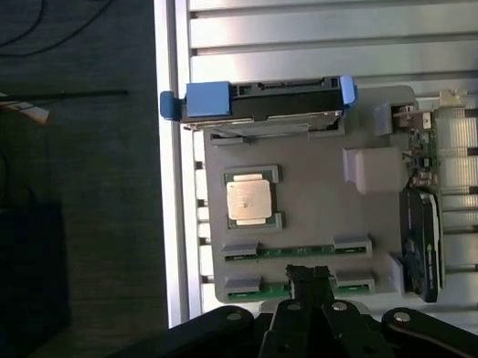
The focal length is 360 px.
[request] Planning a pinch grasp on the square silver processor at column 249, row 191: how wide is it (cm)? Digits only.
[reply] 4.3
